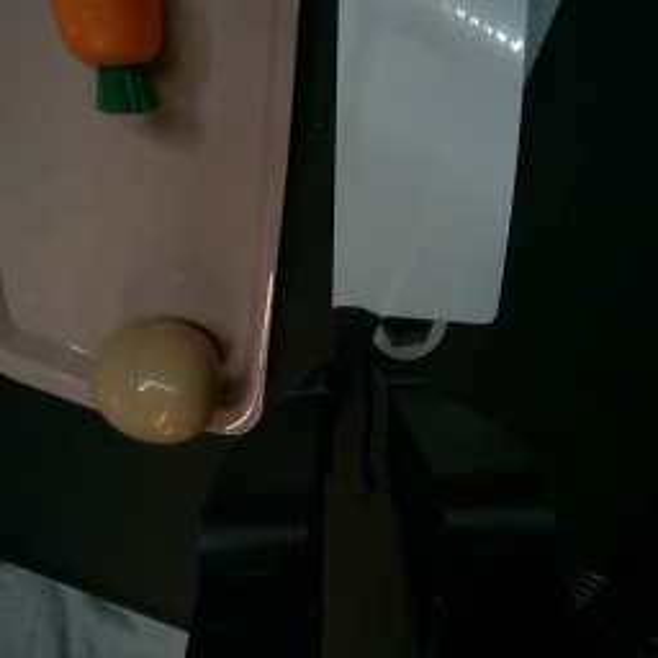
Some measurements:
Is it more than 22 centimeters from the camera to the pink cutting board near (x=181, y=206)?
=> Nope
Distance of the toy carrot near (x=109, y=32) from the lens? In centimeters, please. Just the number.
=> 13
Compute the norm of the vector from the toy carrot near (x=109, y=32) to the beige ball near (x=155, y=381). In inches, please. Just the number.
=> 4
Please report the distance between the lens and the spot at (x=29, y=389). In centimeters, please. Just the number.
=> 21
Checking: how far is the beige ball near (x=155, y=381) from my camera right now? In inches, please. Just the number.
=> 6
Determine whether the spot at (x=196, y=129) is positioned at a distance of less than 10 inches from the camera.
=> Yep
